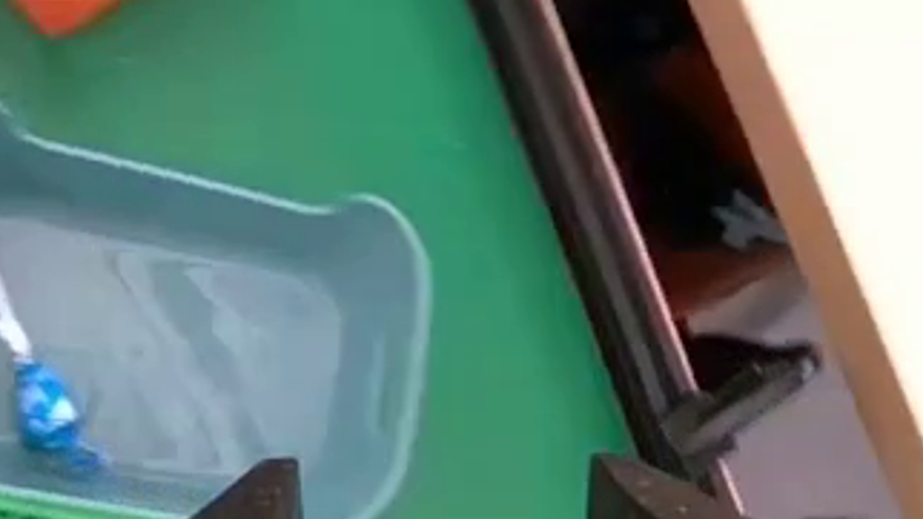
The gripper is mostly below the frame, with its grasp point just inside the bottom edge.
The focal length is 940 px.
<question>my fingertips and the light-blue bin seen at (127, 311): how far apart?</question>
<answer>around 8.6 in</answer>
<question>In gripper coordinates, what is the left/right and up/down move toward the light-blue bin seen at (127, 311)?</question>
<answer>3.3 in left, then 1.6 in down</answer>
